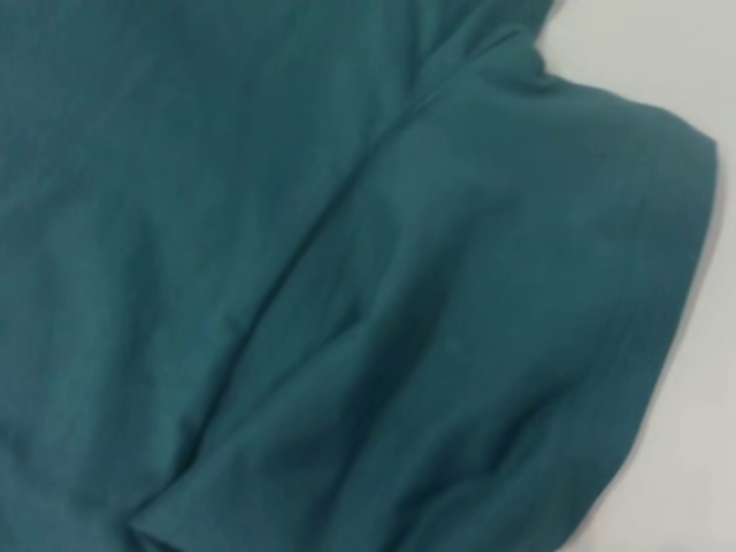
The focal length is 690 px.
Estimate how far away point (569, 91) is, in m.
0.25
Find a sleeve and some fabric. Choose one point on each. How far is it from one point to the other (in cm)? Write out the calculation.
Sleeve: at (520, 227), depth ≈ 22.7 cm
Fabric: at (346, 270), depth ≈ 21.7 cm
Difference across the image ≈ 5.8 cm
Depth difference = 22.7 − 21.7 = 1.0 cm
Distance = √(difference across the image² + depth difference²) = √(5.8² + 1.0²) = 5.9 cm
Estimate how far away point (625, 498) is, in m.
0.21
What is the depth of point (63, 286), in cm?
20.8
